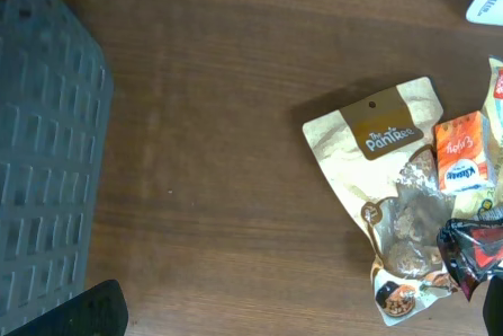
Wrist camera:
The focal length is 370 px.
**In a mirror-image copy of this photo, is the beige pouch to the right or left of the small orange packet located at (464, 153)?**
right

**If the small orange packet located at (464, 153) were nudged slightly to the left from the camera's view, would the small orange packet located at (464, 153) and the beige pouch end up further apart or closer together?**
closer together

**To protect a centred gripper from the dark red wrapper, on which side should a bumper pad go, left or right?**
right

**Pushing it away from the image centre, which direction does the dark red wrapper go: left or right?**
right

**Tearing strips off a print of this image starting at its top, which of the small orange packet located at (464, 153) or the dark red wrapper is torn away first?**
the small orange packet

